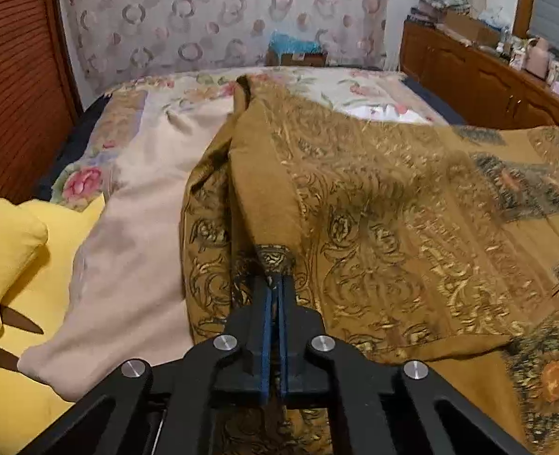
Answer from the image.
delta depth the surface at (474, 137) vs the surface at (345, 327)? (Unit: millimeters) A rough figure will do. Answer in JSON. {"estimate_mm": 148}
Camera-wise, the surface at (382, 262) or the surface at (160, 82), which is closer? Answer in JSON. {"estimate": "surface at (382, 262)"}
How far back from the lens is the surface at (498, 243)? (Unit: millimeters) A rough figure will do. Answer in JSON. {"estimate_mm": 186}
Give me the direct distance from the surface at (345, 327) to the surface at (172, 257). (Unit: millimeters) A rough figure will do. Answer in JSON. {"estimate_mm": 92}
How far does the surface at (272, 162) lie from the point of view of this shot? (Unit: millimeters) A rough figure will do. Answer in JSON. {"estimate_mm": 157}
how far is the surface at (272, 162) from the surface at (498, 243) in real life
(Unit: millimeters) A rough figure will do. Answer in JSON. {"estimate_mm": 183}
What's the straight distance from the surface at (382, 262) over to the surface at (160, 82)? (Unit: millimeters) A rough figure will do. Answer in JSON. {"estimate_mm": 1181}
I'd like the distance from the camera to the surface at (172, 257). (Unit: millimeters) A rough figure will do. Answer in JSON. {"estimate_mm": 145}
